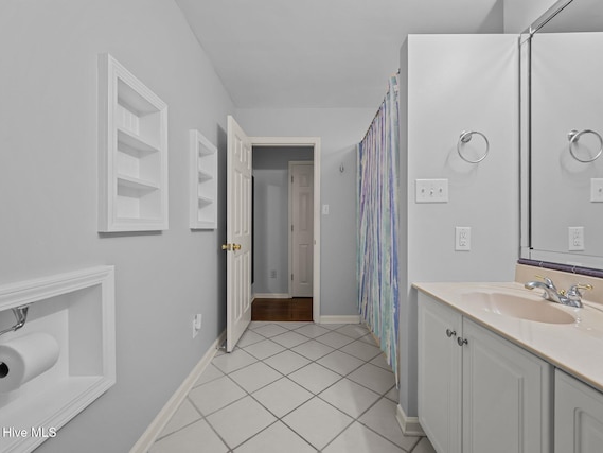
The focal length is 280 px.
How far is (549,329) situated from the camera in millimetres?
823

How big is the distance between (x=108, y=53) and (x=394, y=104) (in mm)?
1527

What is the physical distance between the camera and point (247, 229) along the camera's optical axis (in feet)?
9.64

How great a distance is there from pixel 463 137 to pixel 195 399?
221 cm

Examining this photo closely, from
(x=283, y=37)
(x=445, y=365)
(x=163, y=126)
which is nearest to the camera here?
(x=445, y=365)

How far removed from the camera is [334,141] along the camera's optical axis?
320 centimetres

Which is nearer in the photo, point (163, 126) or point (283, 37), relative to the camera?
point (163, 126)

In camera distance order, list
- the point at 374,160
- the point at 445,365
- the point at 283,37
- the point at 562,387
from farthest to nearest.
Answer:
the point at 374,160 → the point at 283,37 → the point at 445,365 → the point at 562,387

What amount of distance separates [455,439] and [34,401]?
4.78ft

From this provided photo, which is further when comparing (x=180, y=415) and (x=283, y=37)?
(x=283, y=37)

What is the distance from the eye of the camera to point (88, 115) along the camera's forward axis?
98cm

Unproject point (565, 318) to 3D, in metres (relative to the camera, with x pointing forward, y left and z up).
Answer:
(1.02, -0.96, -0.34)

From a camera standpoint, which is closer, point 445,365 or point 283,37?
point 445,365

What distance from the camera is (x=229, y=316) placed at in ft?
7.66

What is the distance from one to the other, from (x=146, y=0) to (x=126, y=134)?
2.44 feet

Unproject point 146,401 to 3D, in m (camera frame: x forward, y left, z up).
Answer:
(1.36, 0.77, -0.87)

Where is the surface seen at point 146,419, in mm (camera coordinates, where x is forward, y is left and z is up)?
(1358, 764, -951)

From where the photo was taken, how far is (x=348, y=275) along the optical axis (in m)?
3.24

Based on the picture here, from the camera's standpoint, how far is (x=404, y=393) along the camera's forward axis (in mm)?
1548

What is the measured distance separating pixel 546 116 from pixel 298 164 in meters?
3.15

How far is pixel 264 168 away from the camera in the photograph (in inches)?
168

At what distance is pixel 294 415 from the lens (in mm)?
1617

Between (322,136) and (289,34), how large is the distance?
131 centimetres
